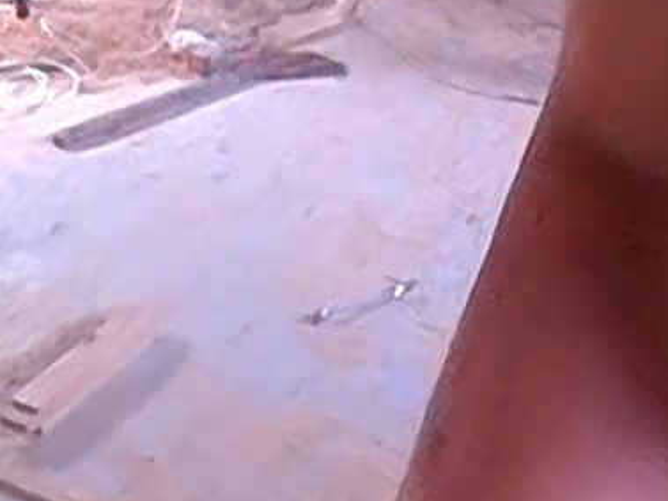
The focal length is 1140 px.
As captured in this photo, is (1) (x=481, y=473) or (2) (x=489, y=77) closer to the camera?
(1) (x=481, y=473)

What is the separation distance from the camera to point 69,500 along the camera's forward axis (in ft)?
5.119

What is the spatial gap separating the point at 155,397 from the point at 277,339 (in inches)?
9.12

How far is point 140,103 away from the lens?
2.766 meters

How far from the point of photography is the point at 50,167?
2485mm

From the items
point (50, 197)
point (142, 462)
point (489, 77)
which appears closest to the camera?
point (142, 462)

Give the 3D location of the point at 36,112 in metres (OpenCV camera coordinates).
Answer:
(-0.699, -0.324, 2.688)

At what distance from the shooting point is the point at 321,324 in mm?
1874

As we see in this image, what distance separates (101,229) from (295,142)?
0.536m

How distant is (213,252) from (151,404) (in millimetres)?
496

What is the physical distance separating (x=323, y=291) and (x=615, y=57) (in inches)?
67.04

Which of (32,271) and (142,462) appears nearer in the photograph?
(142,462)

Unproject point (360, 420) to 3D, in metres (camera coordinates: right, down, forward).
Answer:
(0.039, 0.249, 1.661)

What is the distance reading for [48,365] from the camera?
1790 millimetres

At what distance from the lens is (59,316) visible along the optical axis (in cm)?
194.4

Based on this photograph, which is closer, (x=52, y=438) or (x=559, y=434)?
(x=559, y=434)

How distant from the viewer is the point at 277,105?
2.738 metres

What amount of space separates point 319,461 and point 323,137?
112.9cm

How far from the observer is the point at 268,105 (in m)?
2.737

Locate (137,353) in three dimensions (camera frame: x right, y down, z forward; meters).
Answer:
(-0.317, 0.166, 1.837)

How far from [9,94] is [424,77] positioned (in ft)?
3.313

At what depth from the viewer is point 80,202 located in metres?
2.330

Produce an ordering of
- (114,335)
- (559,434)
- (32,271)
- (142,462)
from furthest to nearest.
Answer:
1. (32,271)
2. (114,335)
3. (142,462)
4. (559,434)
